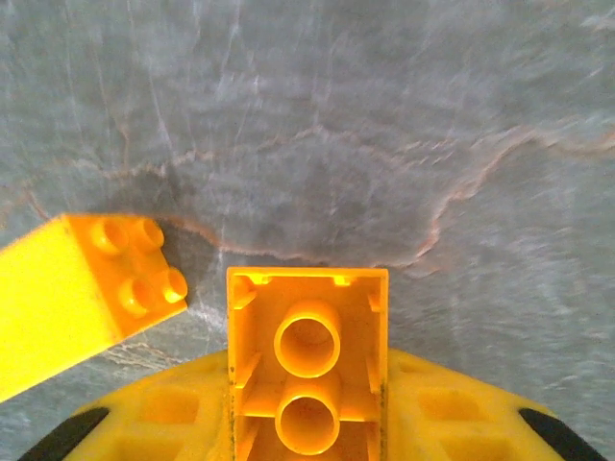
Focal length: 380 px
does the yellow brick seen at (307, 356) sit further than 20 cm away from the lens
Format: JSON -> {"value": false}
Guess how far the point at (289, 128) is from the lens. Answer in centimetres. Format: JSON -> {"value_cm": 10.8}
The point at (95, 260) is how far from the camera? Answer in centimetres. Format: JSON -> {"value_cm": 8.6}
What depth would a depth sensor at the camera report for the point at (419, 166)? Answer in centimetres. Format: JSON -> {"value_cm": 10.3}
